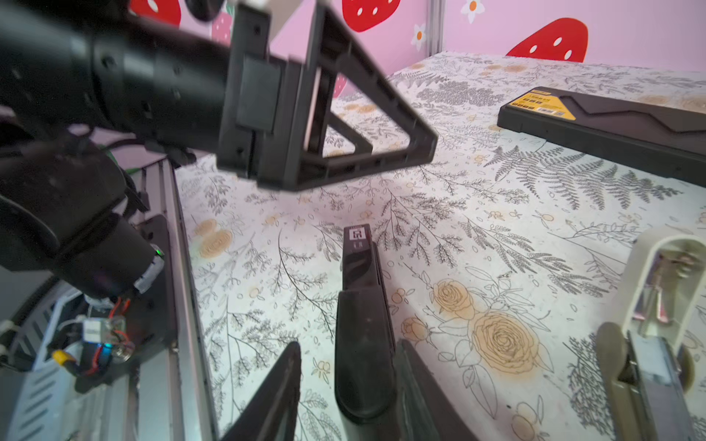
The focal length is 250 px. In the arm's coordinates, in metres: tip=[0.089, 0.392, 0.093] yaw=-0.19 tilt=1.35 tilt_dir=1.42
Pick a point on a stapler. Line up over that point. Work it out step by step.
Stapler: at (628, 352)
Where the gripper would land: (353, 373)
Gap right in the image ≈ 0.142 m
Gap up in the image ≈ 0.015 m
Image right, in the arm's axes = (cos(yaw), sin(yaw)) = (cos(-0.19), sin(-0.19)) = (0.982, -0.189)
Image up, in the arm's axes = (-sin(yaw), cos(yaw)) = (0.189, 0.982)
Move = gap right × image right + gap up × image up = 0.142 × (0.982, -0.189) + 0.015 × (0.189, 0.982) = (0.142, -0.012) m
New position = tip + move = (0.089, 0.392) + (0.142, -0.012) = (0.231, 0.380) m
Length of the move = √(0.142² + (-0.012)²) = 0.143 m
Lined up already (within 0.02 m)? 0.143 ≥ 0.02, so no
